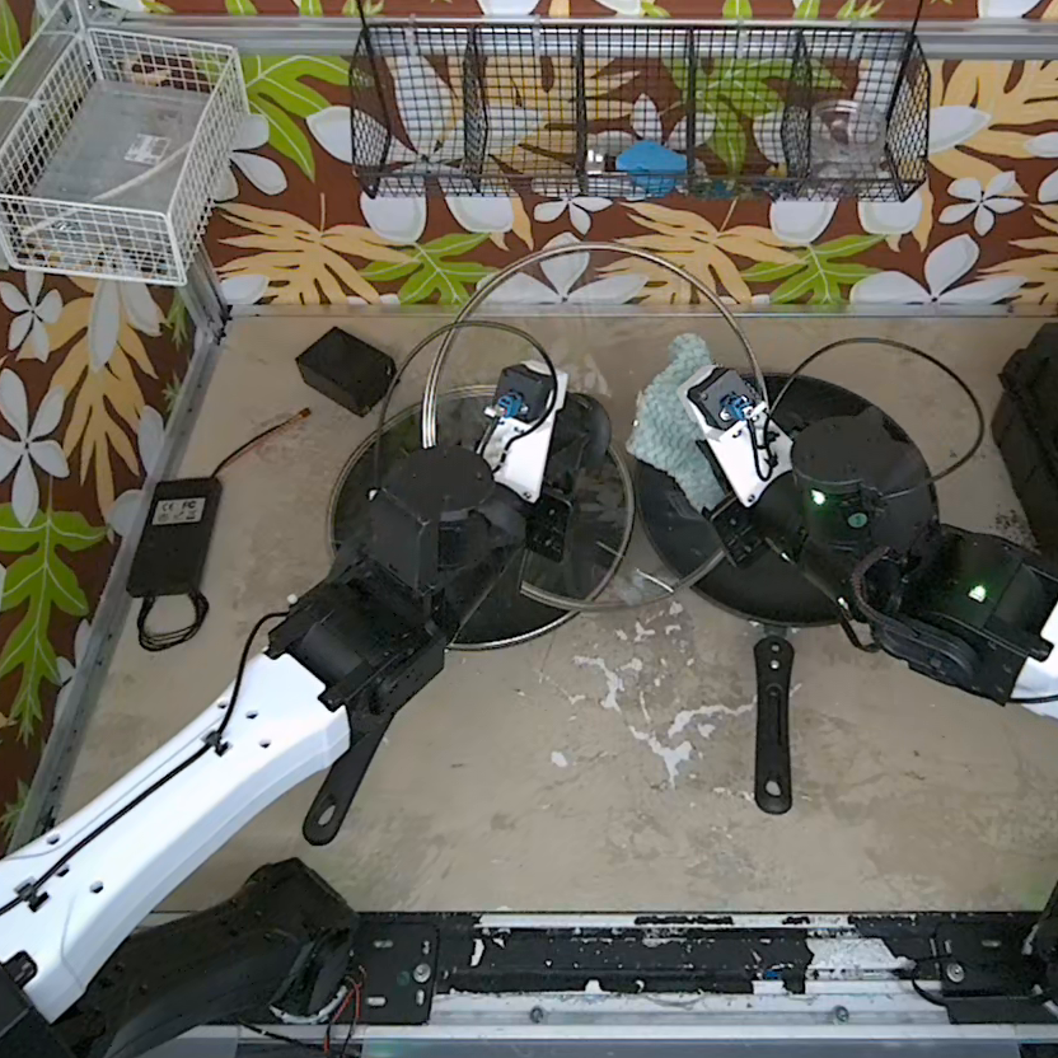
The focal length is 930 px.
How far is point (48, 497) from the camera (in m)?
0.912
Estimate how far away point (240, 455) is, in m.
1.082
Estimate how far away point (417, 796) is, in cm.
86.5
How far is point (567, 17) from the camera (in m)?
0.946
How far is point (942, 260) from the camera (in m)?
1.214
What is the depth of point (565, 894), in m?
0.802
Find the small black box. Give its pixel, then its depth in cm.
(356, 379), 110.0 cm
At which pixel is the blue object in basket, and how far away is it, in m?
(655, 165), 0.952 m
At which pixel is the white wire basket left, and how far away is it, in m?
(108, 153), 0.871 m
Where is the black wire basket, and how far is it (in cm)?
(655, 98), 102.0 cm
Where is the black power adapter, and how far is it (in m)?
(177, 539), 1.001 m
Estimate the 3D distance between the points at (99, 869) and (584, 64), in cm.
80.5
